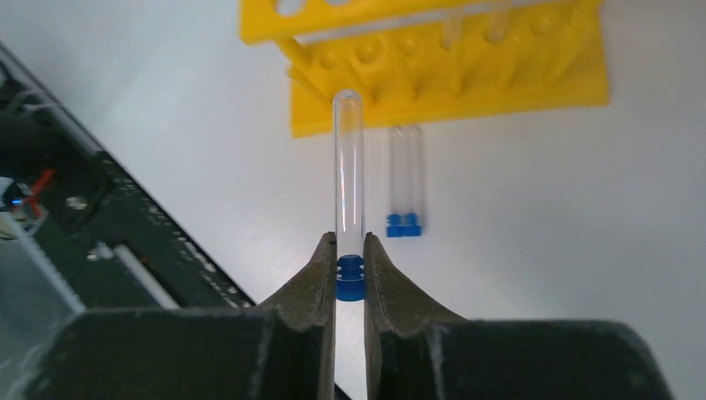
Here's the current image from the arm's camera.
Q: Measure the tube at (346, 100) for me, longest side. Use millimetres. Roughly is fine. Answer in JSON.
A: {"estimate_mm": 85}
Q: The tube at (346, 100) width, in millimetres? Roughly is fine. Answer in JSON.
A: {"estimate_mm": 11}
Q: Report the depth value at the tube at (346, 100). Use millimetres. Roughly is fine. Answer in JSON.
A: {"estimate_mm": 148}
